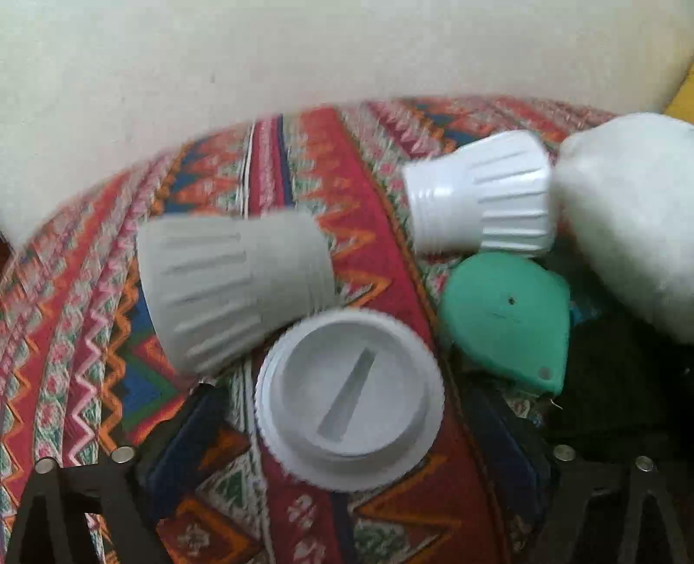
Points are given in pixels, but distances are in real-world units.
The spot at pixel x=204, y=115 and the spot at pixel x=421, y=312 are 39 cm apart.
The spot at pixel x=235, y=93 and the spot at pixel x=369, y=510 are 43 cm apart.
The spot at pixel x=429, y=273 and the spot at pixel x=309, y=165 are 14 cm apart.
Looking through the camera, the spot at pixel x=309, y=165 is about 21 cm away.
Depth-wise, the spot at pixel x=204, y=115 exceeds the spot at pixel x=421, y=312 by 17 cm.
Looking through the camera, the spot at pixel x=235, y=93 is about 27 cm away.
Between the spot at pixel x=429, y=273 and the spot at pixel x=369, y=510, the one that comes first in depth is the spot at pixel x=369, y=510.
